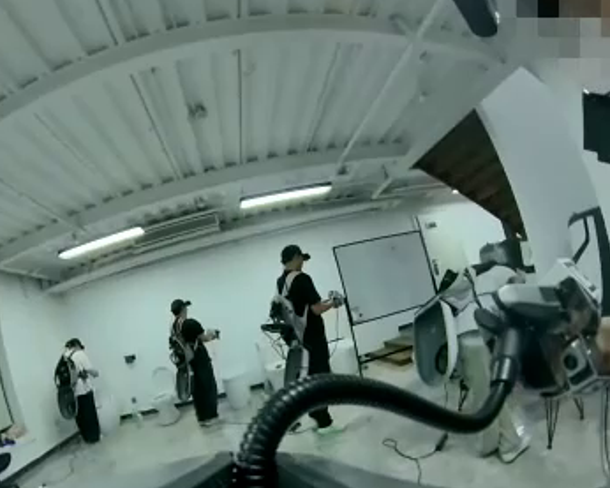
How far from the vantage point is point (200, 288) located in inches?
152.29

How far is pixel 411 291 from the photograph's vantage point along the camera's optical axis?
3089 millimetres

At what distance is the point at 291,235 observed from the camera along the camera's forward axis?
444.0 cm

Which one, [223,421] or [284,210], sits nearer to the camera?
[223,421]

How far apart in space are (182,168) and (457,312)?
272.2 centimetres

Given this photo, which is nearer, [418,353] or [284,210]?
[418,353]

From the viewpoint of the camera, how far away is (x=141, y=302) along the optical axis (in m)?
3.586

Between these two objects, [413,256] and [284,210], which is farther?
[284,210]

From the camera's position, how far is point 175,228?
3425 mm

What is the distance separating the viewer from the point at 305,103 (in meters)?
2.432

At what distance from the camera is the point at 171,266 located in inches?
152.03

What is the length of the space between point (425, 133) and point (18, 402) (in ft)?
19.160

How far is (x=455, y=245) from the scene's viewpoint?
513.1cm

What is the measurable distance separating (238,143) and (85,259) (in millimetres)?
3080

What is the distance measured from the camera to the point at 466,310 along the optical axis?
131.6cm

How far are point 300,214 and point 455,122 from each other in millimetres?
2477

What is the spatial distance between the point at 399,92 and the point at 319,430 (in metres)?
3.260

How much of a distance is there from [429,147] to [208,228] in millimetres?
3044

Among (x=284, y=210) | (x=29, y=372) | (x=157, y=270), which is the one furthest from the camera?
(x=284, y=210)

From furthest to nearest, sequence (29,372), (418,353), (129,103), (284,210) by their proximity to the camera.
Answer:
(284,210) > (29,372) > (129,103) > (418,353)

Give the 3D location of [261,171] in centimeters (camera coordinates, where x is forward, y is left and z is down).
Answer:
(302.5, 46.2, -81.9)

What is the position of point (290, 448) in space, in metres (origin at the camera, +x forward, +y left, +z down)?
(1.744, 0.064, 1.652)

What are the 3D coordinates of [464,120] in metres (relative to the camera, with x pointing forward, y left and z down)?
(3.133, -1.928, -1.563)
